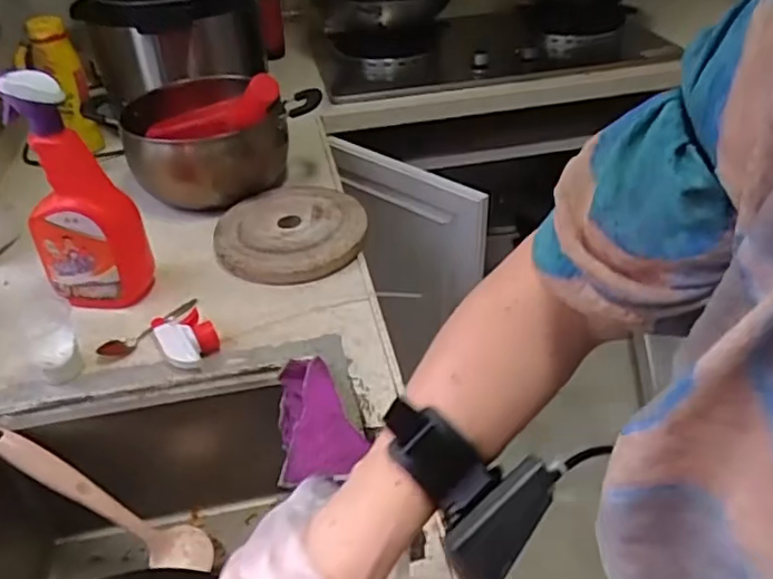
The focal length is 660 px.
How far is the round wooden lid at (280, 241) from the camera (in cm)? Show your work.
Opposite edges: (213, 234), (365, 234)
Physical span: about 21.3 cm
Span in pixels = 365 - 213 = 152 px
Depth = focal length * physical span / span in pixels = 660 * 21.3 / 152 = 92.5 cm
